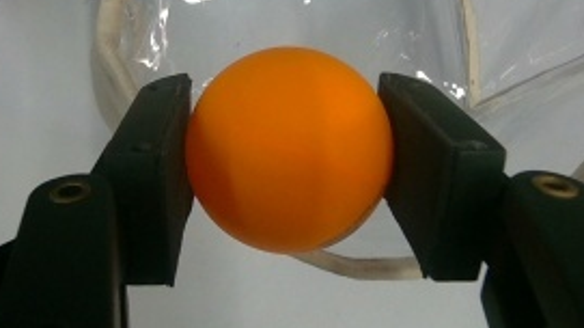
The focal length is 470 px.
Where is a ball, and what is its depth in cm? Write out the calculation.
Location: (289, 149)
Opposite edges: (243, 242), (335, 58)
Span in the image = sqrt((335 - 243)^2 + (242 - 58)^2) = 206 px
Physical span ≈ 4.2 cm
Distance = focal length * physical span / span in the image = 470 * 4.2 / 206 = 9.6 cm
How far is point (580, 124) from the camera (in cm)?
32.2
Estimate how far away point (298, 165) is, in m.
0.088
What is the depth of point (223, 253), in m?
0.316
